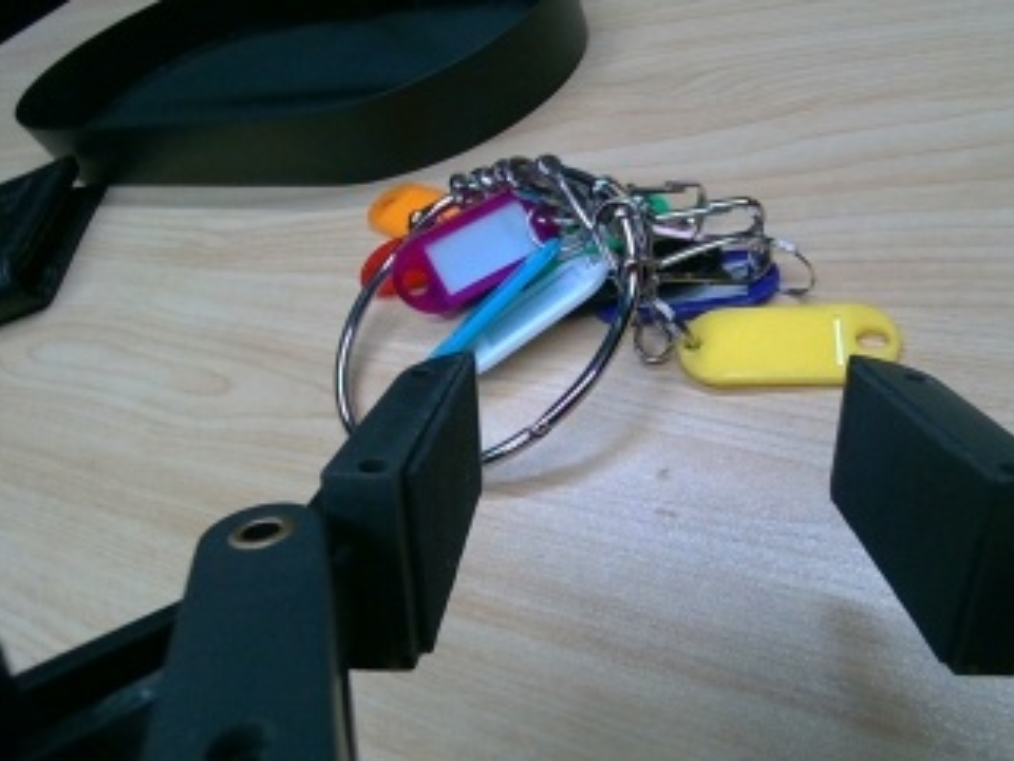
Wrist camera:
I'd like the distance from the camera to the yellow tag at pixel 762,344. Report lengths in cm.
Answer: 15.3 cm
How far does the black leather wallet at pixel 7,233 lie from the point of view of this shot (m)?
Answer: 0.265 m
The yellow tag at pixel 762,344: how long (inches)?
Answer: 1.8 in
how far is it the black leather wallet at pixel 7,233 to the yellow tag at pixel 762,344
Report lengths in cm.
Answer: 29.2 cm
